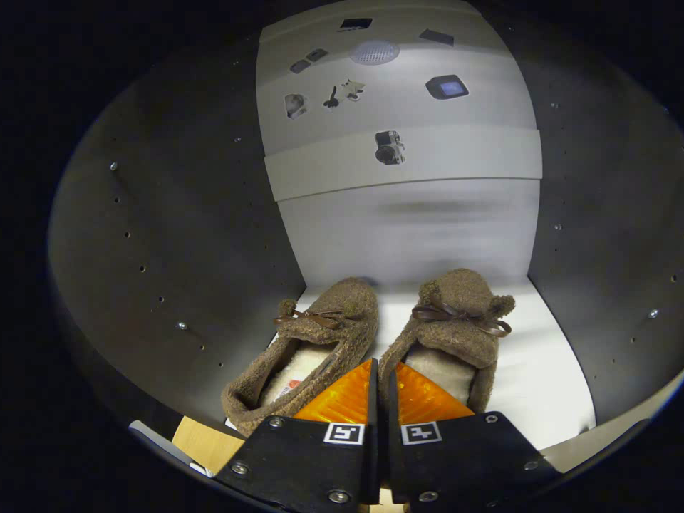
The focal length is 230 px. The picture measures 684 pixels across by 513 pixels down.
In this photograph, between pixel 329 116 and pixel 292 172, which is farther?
pixel 292 172

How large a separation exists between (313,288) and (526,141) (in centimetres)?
36.9

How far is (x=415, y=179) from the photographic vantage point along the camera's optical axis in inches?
9.31

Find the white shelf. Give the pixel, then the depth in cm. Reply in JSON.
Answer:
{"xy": [542, 370], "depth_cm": 12.4}

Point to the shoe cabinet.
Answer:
[157,235]

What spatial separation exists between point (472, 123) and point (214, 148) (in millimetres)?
272

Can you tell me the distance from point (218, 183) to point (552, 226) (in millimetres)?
355

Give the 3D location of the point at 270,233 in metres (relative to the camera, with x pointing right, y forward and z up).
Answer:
(-0.090, 0.283, 0.033)

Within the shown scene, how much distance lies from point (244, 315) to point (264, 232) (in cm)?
11.4

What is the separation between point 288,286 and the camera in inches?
12.21

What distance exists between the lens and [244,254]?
9.33 inches

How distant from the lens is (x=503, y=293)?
245mm

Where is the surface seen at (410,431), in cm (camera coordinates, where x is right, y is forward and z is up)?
(2.0, 5.6, -7.0)

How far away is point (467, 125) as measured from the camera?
7.36 inches

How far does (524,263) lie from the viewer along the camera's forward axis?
242 mm

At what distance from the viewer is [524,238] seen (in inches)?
8.89

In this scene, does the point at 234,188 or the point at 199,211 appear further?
the point at 234,188

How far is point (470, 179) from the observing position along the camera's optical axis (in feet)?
0.711

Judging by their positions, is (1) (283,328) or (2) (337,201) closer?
(1) (283,328)
